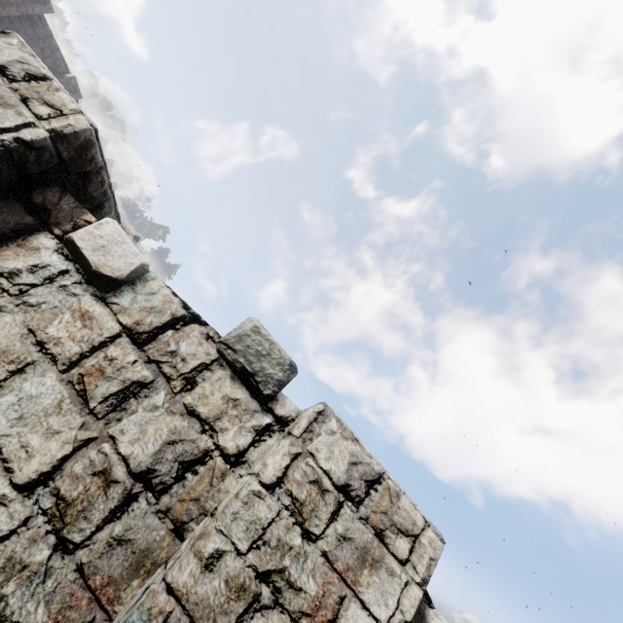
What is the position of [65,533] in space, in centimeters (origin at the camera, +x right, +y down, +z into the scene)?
(-145, 131, 183)

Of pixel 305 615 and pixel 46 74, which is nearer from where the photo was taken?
pixel 305 615

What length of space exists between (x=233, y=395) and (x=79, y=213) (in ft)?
6.75

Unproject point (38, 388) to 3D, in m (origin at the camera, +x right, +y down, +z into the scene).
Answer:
(-1.82, 0.52, 2.08)

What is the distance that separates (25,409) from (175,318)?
1.08 m

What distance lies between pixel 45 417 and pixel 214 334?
1205 mm

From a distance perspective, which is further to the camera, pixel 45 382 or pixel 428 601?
pixel 428 601

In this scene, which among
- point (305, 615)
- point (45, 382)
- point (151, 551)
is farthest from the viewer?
point (45, 382)

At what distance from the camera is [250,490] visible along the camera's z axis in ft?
6.25

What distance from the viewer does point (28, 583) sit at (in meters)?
1.70

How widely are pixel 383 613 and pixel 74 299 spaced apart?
2.99 meters

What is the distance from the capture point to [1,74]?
2.55m

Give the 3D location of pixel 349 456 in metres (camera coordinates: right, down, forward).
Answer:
(0.27, 1.02, 2.19)

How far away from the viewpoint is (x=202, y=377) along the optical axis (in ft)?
8.07

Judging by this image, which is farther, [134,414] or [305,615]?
[134,414]

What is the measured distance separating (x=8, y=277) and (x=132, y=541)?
205cm

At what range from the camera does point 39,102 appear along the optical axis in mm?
2557

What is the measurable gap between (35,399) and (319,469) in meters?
1.93

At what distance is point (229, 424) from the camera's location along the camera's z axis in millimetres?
2379

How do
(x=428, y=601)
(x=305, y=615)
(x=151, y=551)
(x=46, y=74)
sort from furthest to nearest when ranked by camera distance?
(x=46, y=74) → (x=428, y=601) → (x=151, y=551) → (x=305, y=615)

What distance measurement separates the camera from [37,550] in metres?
1.77

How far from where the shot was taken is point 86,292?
2436 mm

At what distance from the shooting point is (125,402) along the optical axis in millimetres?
2213
